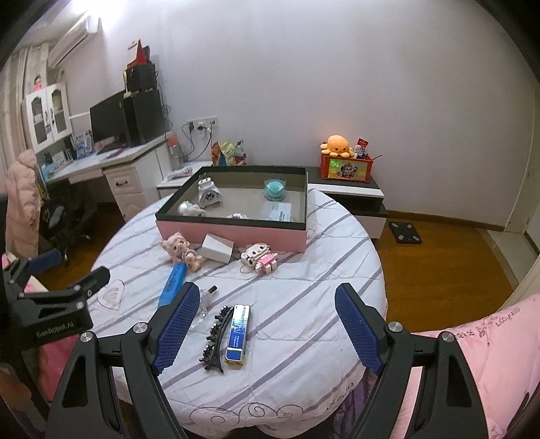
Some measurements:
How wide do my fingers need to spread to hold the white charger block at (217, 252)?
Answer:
5.1 cm
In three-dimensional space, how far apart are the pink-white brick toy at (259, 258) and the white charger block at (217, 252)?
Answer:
6.8 cm
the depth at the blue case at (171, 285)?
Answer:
28.1 cm
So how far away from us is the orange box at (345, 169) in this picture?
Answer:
120.6 cm
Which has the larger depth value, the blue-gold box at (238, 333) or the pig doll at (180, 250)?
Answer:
The pig doll
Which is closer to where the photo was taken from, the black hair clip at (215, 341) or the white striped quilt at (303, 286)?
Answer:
The black hair clip
